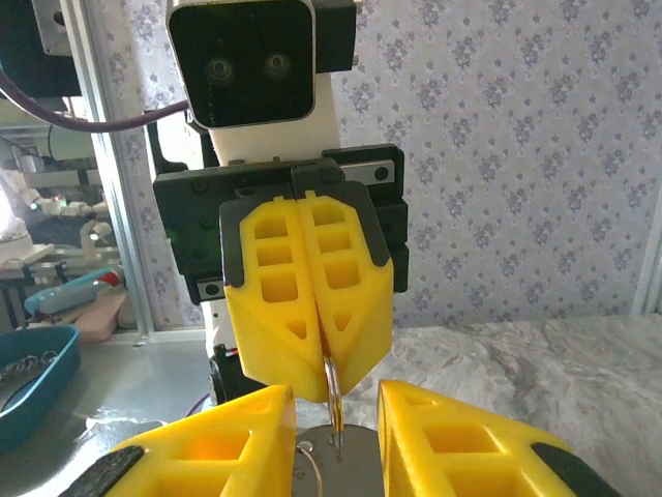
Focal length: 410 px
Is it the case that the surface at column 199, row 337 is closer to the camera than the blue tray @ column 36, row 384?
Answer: No
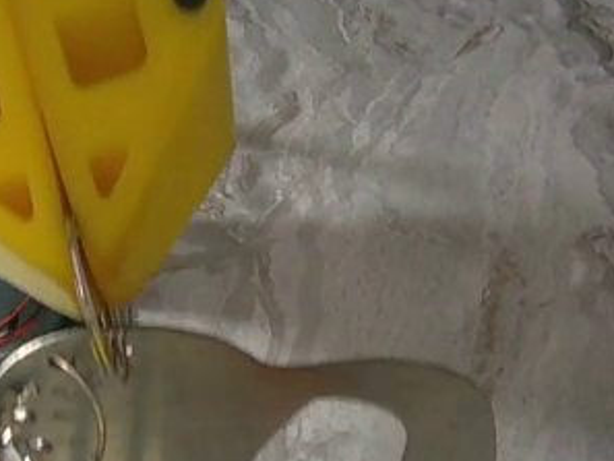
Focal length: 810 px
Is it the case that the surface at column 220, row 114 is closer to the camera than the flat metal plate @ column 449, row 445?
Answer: Yes
